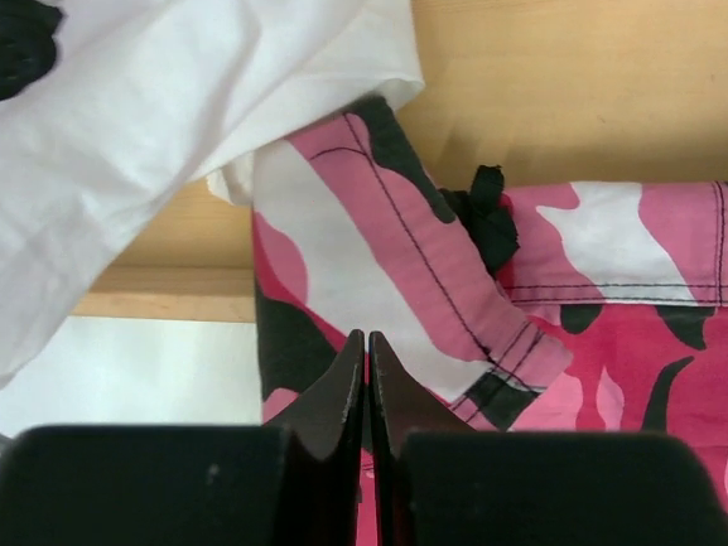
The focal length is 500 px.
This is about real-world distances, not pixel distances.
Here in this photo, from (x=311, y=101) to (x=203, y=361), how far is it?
203 mm

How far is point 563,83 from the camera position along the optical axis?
240 millimetres

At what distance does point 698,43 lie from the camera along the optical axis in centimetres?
22.2

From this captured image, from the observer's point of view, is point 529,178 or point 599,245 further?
point 529,178

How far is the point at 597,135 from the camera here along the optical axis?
0.798 ft

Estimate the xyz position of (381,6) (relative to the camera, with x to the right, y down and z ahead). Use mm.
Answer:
(8, -121, 226)

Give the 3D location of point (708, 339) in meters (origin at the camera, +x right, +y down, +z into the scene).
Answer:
(0.153, 0.030, 0.213)

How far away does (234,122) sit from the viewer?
0.717 ft

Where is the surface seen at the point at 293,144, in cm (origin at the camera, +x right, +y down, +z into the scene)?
(-3.4, -6.2, 24.1)

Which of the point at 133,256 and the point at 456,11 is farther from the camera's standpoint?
the point at 133,256

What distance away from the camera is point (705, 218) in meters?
0.197

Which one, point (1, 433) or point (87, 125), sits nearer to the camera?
point (87, 125)

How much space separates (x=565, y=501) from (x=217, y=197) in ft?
0.954

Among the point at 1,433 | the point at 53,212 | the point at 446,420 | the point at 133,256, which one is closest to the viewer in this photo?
the point at 446,420

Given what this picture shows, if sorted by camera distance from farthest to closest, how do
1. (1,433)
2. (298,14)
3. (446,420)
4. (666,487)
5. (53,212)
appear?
1. (1,433)
2. (298,14)
3. (53,212)
4. (446,420)
5. (666,487)

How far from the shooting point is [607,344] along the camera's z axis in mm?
222

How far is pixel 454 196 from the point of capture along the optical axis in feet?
0.757

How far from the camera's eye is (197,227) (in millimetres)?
307

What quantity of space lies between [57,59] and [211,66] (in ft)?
0.193

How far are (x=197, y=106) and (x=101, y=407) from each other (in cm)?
29.0

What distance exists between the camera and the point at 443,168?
265 millimetres

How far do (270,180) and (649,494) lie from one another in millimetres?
225

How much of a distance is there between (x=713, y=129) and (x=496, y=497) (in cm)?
26.7
